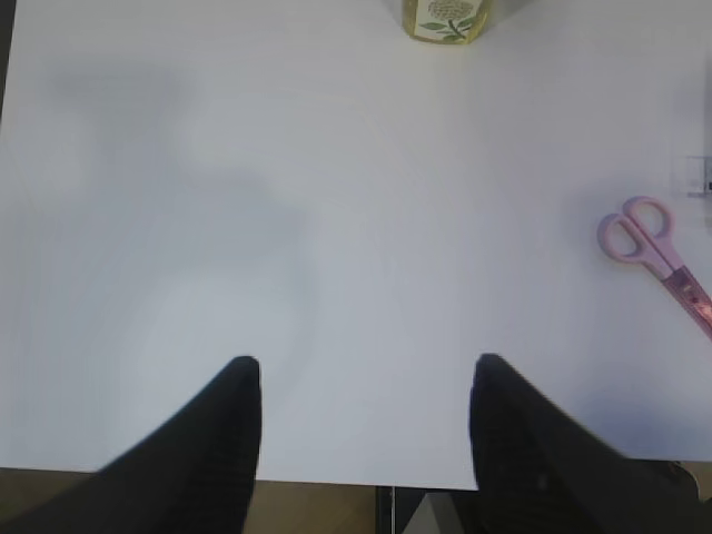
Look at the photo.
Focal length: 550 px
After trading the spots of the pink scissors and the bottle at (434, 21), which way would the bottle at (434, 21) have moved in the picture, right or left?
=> right
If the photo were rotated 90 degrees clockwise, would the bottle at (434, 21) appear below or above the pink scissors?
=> above
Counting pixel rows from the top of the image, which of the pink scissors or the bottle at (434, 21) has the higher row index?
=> the pink scissors
